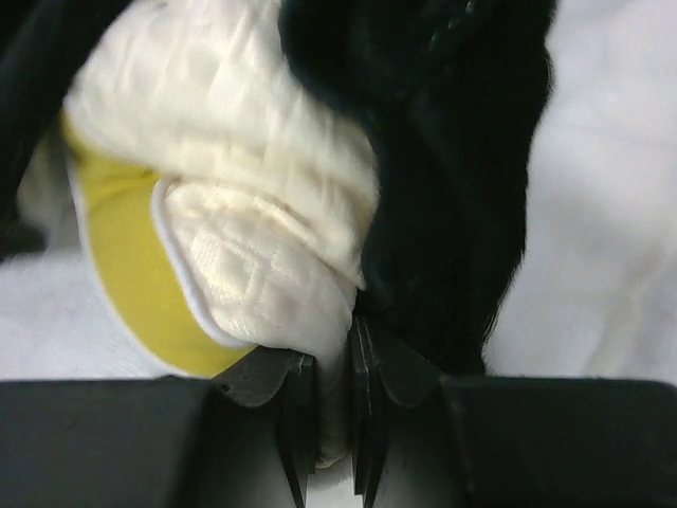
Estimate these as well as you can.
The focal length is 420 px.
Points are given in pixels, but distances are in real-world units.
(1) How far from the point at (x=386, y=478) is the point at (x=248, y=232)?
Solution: 69 mm
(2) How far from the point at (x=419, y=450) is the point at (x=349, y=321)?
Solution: 71 mm
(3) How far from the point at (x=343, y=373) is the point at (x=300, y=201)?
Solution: 47 mm
